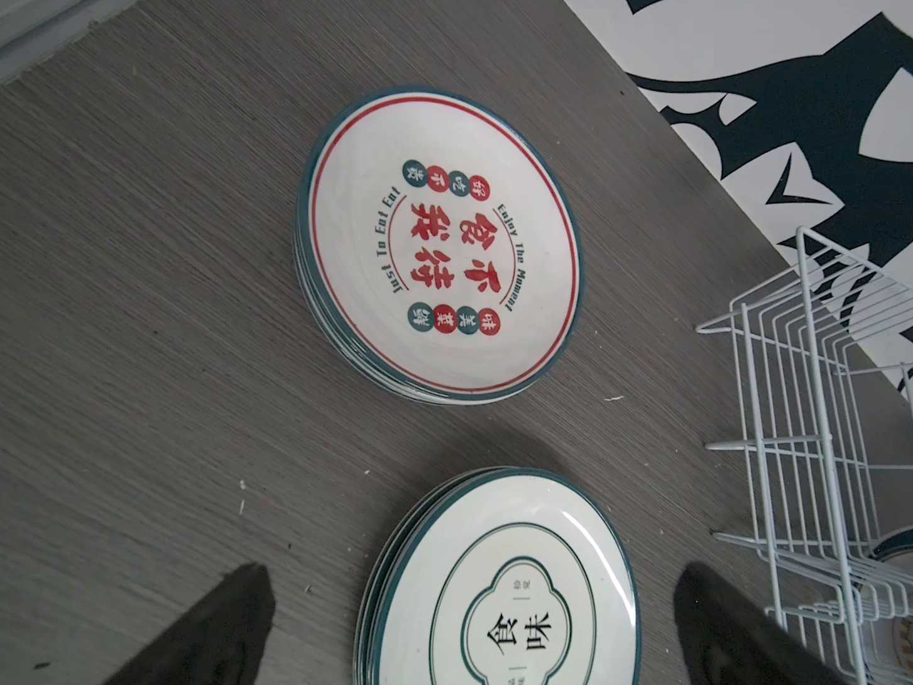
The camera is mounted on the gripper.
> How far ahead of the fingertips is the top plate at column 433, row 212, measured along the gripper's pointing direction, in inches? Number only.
9.1
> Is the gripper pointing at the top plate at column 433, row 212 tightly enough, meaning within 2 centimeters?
no
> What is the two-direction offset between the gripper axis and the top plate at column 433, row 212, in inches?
left by 0.8 / up by 1.5
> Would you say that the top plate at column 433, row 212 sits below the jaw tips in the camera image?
no
